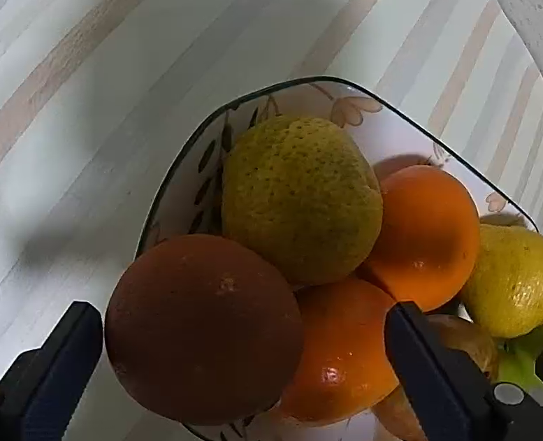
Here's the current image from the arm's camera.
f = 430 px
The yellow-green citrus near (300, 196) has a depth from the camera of 121 millimeters.
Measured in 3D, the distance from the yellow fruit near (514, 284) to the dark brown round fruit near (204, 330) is 172 millimeters.
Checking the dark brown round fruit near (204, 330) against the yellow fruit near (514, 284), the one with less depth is the dark brown round fruit.
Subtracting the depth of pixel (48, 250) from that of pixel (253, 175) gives -21 millimeters.
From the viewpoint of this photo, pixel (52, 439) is 72 millimeters away.
